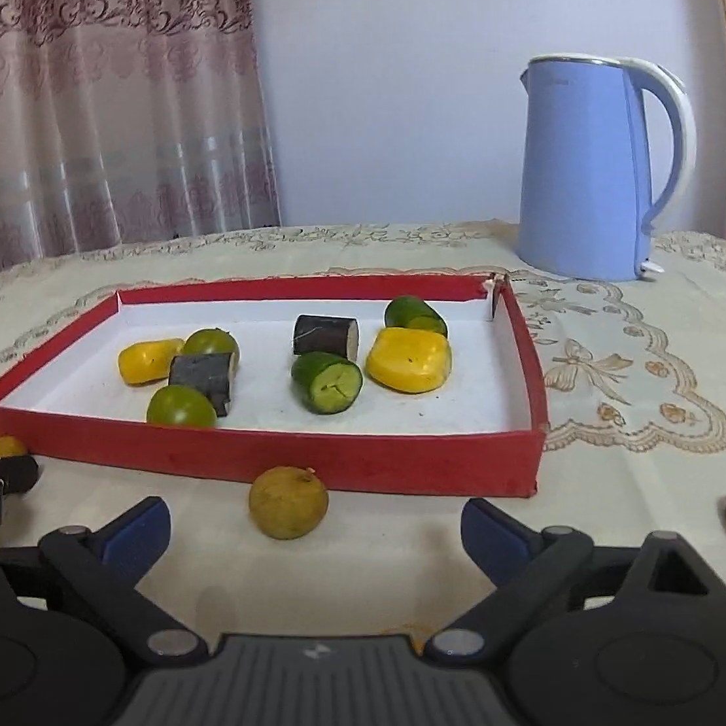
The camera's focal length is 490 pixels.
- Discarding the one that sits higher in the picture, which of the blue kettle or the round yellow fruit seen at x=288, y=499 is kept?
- The round yellow fruit
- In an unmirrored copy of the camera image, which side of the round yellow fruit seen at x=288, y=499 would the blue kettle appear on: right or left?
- Right
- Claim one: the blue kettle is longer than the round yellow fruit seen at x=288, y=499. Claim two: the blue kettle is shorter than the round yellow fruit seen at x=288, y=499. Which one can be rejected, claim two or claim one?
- Claim two
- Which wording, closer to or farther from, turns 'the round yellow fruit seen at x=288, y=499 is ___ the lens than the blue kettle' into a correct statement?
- Closer to
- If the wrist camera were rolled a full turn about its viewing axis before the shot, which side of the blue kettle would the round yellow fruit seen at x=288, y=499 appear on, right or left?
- Left
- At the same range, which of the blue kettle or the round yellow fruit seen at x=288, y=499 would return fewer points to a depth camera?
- The round yellow fruit
